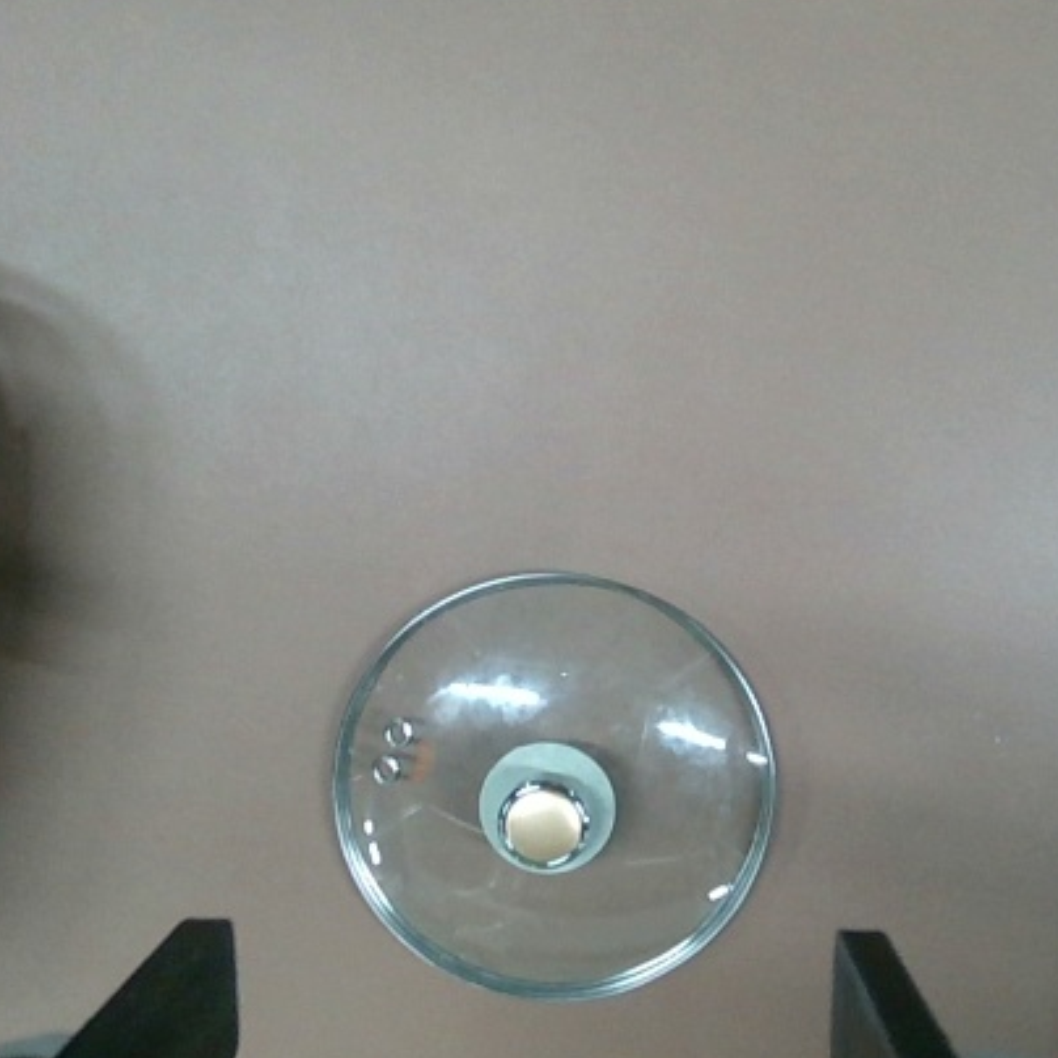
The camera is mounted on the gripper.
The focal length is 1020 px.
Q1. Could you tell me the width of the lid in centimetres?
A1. 24.4 centimeters

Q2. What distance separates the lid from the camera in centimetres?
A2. 56.3 centimeters

